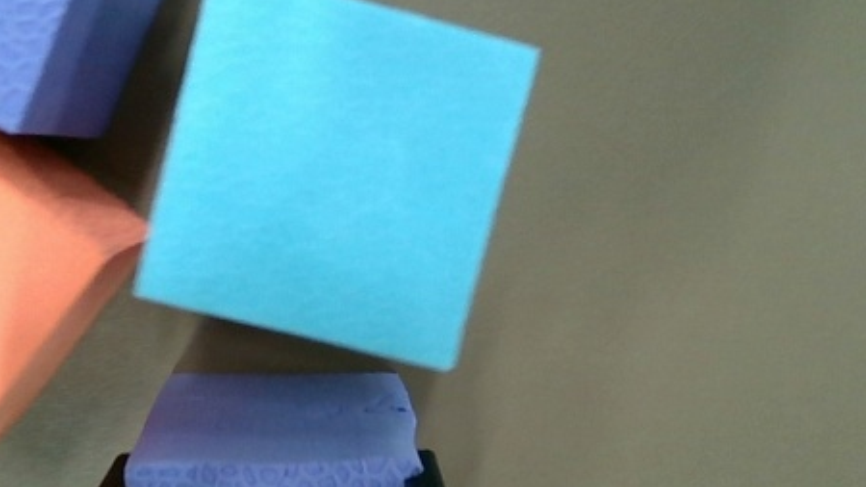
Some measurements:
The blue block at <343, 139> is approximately 5.8cm in width.
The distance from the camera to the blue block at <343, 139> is 13.0cm.
